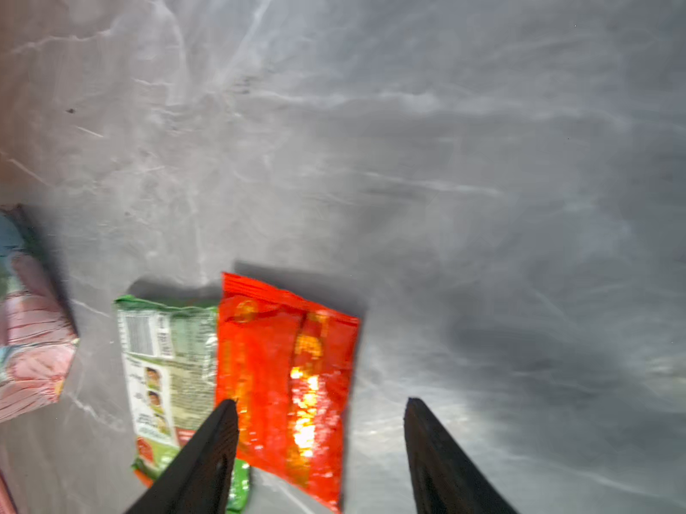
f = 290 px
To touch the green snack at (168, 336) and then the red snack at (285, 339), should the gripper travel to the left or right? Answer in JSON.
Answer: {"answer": "right"}
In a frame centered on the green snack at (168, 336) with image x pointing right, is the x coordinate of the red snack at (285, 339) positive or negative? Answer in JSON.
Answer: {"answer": "positive"}
